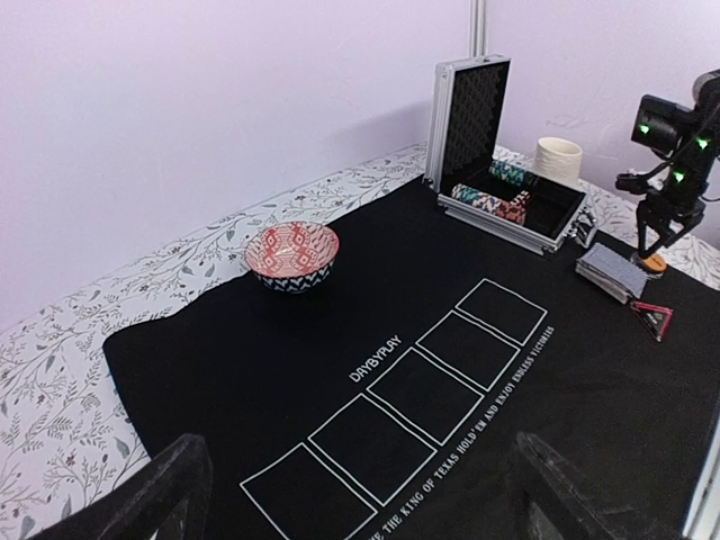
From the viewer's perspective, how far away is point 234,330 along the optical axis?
16.95 inches

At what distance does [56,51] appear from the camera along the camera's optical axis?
0.34 meters

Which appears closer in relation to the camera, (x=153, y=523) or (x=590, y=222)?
(x=153, y=523)

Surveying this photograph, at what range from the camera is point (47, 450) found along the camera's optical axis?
29.4 cm

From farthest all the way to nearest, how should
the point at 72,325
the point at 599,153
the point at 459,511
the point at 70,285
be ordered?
the point at 599,153 > the point at 70,285 > the point at 72,325 > the point at 459,511

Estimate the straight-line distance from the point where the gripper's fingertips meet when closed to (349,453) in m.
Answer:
0.25

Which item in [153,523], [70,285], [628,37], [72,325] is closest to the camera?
[153,523]

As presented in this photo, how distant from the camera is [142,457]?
1.000 feet

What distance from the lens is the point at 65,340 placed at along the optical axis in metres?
0.42

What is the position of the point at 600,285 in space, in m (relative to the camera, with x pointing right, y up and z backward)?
(0.327, -0.027, -0.445)

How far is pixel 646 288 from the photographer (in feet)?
1.47

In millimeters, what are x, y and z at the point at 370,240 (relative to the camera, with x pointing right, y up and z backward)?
(20, 37, -561)

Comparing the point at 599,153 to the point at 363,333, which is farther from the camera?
the point at 599,153

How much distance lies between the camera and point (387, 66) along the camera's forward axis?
0.70 meters

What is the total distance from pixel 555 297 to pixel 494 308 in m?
0.09

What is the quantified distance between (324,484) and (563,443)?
0.22 m

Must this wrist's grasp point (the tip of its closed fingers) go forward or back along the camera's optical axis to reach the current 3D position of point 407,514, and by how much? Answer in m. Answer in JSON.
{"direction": "forward", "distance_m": 0.172}

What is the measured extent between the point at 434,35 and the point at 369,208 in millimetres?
454

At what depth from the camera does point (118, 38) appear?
385 mm

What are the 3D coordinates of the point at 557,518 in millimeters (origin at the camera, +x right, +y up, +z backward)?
(44, -56, -64)

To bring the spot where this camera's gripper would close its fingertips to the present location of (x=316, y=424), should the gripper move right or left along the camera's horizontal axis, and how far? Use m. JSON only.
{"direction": "left", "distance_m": 0.038}

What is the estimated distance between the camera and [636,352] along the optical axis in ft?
1.20

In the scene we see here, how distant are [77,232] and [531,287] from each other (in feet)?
2.14

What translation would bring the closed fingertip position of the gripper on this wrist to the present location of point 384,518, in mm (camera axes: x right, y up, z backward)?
(22, -153, -171)

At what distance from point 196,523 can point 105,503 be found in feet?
0.11

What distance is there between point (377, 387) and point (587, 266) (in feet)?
1.08
